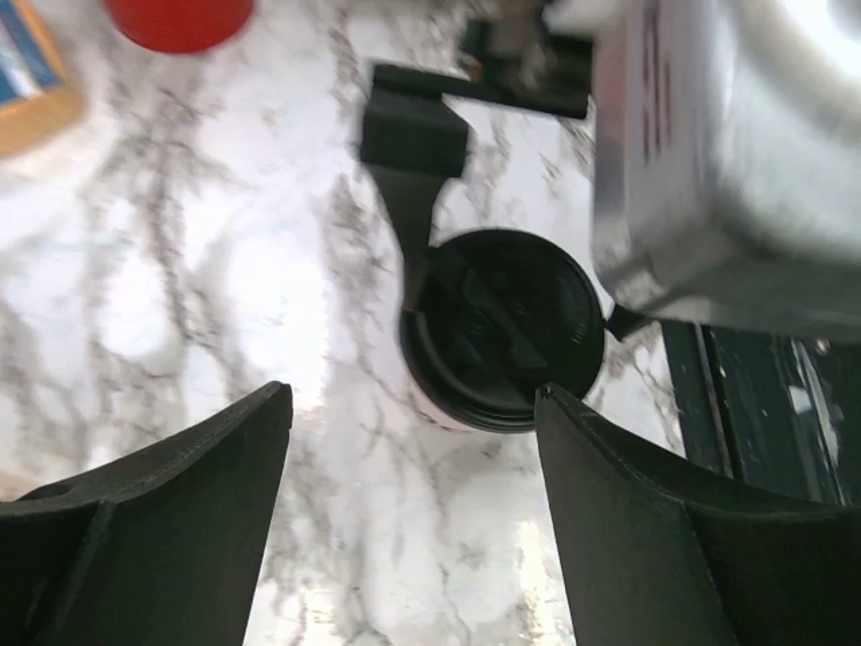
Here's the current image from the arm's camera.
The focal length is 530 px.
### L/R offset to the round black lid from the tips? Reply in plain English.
Should be 4 cm to the right.

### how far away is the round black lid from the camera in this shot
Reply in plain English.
About 21 cm from the camera.

